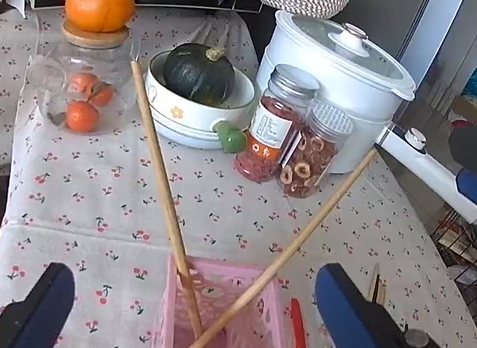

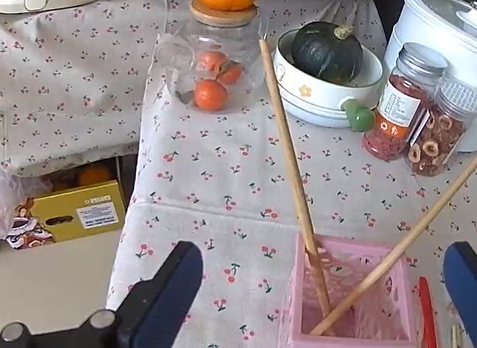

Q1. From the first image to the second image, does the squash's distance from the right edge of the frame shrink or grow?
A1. shrink

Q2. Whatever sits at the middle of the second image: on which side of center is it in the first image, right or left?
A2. left

